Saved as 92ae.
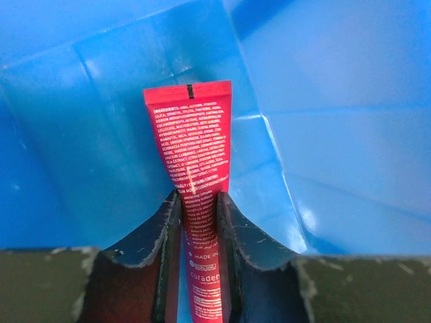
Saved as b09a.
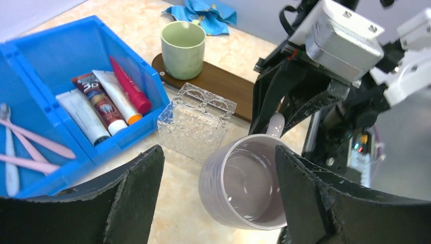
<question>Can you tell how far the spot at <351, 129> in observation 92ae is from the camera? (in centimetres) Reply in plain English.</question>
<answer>Close to 11.5 cm.</answer>
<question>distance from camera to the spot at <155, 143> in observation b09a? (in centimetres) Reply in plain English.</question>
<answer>Estimated at 40.8 cm.</answer>
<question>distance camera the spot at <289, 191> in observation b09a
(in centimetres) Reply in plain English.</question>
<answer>That's 11.8 cm.</answer>
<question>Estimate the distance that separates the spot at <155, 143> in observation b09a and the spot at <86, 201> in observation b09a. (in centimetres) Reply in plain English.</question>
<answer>Just about 35.4 cm.</answer>
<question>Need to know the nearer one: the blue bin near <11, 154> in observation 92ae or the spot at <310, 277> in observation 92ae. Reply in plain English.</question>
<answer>Closer: the spot at <310, 277> in observation 92ae</answer>
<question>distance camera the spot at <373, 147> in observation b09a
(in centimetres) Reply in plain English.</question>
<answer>Estimated at 46.0 cm.</answer>
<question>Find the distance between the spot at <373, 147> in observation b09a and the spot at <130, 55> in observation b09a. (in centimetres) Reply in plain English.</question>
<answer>roughly 51.4 cm</answer>
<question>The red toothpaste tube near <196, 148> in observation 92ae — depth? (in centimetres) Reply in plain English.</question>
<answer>The camera is 13.4 cm from the red toothpaste tube near <196, 148> in observation 92ae.</answer>
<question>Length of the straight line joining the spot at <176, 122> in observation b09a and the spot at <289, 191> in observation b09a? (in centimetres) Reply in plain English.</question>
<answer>34.3 cm or so.</answer>
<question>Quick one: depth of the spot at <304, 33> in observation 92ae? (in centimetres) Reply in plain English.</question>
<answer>11.7 cm or so.</answer>
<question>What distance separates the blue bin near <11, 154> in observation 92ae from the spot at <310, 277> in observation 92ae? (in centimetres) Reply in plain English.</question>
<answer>Just about 13.4 cm.</answer>
